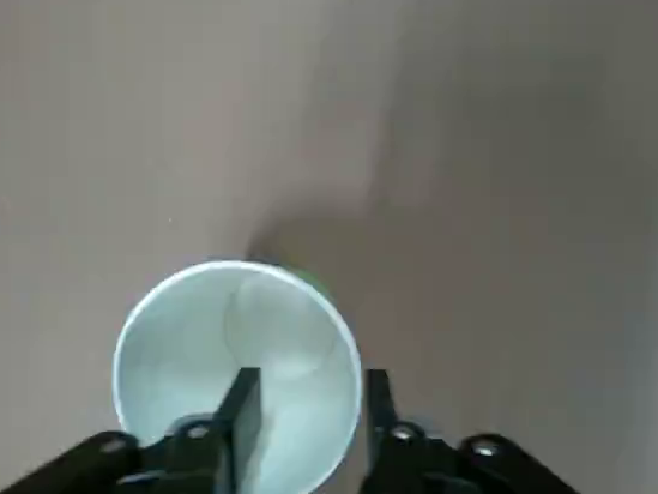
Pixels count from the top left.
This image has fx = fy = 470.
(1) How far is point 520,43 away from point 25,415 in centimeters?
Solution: Close to 27.1 cm.
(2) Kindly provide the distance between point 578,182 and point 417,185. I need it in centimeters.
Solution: 6.7 cm
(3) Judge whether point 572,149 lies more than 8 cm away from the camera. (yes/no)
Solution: Yes.
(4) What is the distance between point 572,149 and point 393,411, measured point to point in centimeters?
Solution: Approximately 14.0 cm.
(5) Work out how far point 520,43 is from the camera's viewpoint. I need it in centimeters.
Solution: It's roughly 19.1 cm from the lens.
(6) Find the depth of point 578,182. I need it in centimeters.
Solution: Estimated at 19.2 cm.
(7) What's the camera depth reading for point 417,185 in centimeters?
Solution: Somewhere near 19.6 cm.
